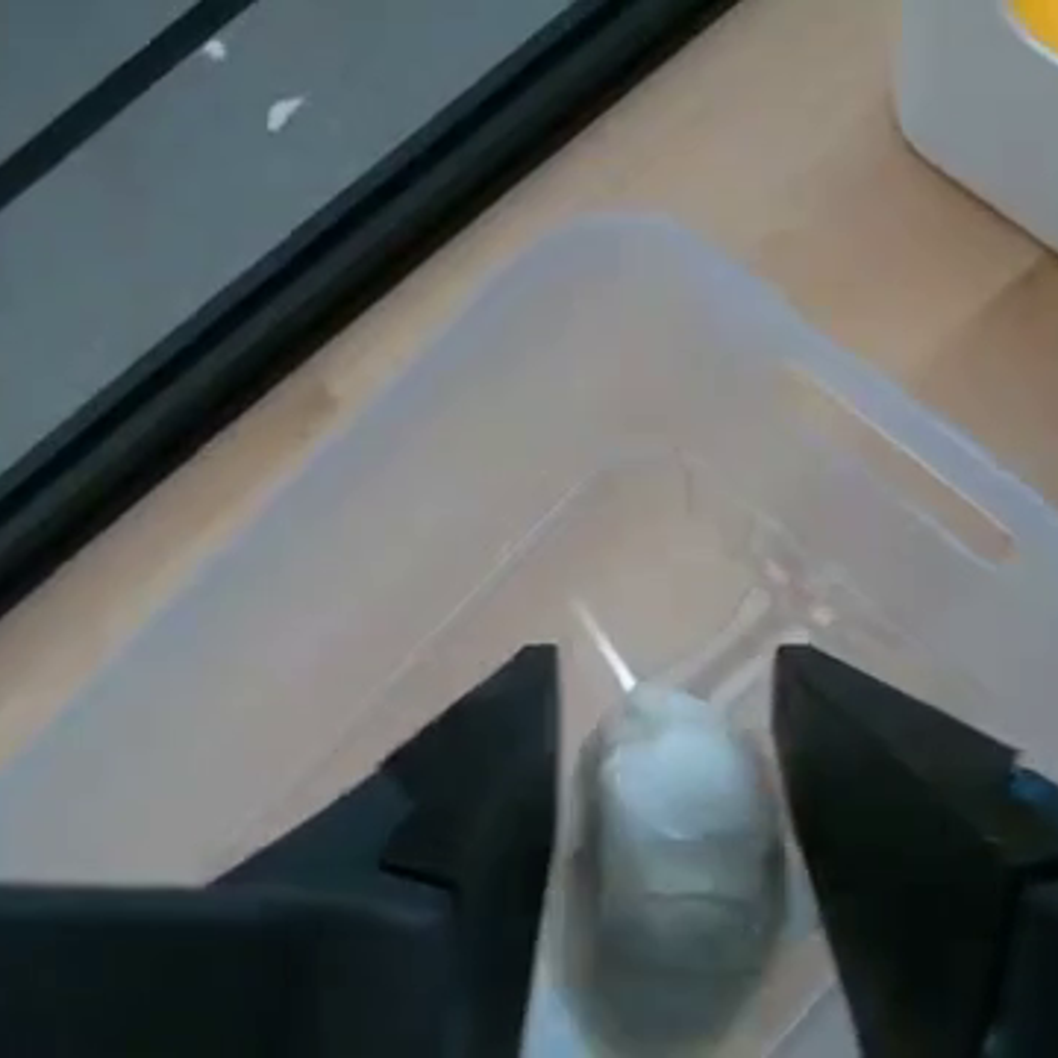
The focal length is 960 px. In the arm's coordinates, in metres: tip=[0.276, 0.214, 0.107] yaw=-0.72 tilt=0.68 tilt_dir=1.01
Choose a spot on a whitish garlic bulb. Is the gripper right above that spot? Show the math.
Whitish garlic bulb: at (680, 839)
Where the gripper would land: (668, 704)
Error right in the image ≈ 0.001 m
Error up in the image ≈ -0.015 m
Image right, in the arm's axes = (cos(yaw), sin(yaw)) = (cos(-0.72), sin(-0.72)) = (0.752, -0.659)
Image up, in the arm's axes = (-sin(yaw), cos(yaw)) = (0.659, 0.752)
Move = error right × image right + error up × image up = 0.001 × (0.752, -0.659) + (-0.015) × (0.659, 0.752) = (-0.009, -0.012) m
New position = tip + move = (0.276, 0.214) + (-0.009, -0.012) = (0.267, 0.202) m
Distance to move = √((-0.009)² + (-0.012)²) = 0.015 m
Lined up (within 0.02 m)? 0.015 < 0.02, so yes
